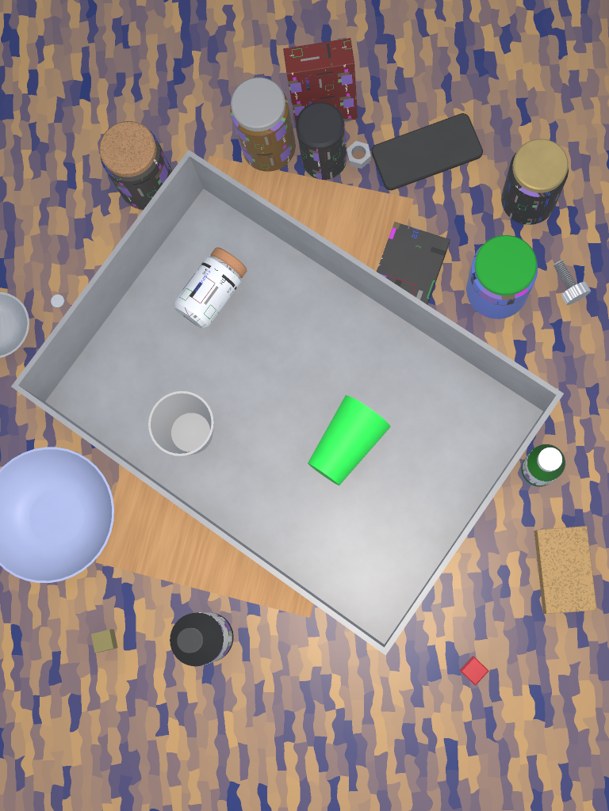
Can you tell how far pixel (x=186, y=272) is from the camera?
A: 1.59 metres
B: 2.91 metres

A

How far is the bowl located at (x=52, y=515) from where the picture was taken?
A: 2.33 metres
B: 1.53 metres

B

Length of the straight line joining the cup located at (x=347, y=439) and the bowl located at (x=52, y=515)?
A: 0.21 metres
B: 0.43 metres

B

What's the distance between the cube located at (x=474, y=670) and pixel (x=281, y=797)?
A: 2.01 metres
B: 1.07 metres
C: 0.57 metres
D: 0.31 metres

D

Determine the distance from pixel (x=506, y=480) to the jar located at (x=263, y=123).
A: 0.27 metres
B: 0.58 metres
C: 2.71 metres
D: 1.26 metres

B

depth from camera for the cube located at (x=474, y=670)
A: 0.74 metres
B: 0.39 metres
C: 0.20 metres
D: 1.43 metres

D

